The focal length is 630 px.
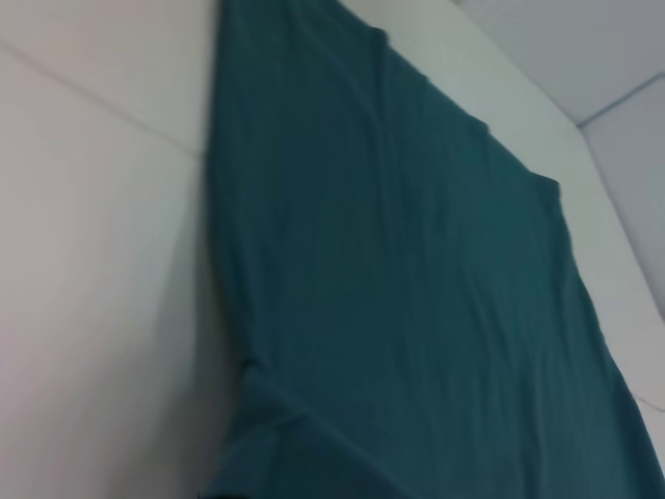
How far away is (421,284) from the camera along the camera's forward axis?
0.46m

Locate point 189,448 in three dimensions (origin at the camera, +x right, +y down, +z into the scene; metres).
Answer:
(-0.055, 0.078, 0.256)

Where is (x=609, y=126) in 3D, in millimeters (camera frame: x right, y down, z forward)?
(483, -217, 1089)

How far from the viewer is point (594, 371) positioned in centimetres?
61.2

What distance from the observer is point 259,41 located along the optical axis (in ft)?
1.47

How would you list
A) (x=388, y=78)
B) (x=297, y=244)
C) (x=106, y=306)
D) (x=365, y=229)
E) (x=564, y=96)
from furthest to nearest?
(x=564, y=96), (x=388, y=78), (x=365, y=229), (x=297, y=244), (x=106, y=306)

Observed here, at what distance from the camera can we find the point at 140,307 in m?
0.27

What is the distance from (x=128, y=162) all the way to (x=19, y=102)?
5.3 centimetres

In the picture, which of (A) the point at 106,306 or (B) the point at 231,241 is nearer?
(A) the point at 106,306

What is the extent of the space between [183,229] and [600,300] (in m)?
0.58

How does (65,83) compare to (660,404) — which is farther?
(660,404)

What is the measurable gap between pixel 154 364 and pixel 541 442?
0.32 metres

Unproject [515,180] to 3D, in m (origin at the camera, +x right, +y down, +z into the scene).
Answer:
(0.215, -0.083, 0.718)

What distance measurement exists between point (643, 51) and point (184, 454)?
1.01 meters

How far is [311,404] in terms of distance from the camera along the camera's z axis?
0.32 m

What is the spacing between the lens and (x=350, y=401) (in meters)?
0.34

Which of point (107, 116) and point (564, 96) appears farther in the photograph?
point (564, 96)

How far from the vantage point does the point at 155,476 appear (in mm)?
240

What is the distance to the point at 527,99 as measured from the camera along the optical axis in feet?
3.14

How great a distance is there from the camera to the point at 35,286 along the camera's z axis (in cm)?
24.2

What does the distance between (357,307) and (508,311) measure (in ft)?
0.68

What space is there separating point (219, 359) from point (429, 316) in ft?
0.64

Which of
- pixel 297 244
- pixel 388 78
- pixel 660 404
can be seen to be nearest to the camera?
pixel 297 244
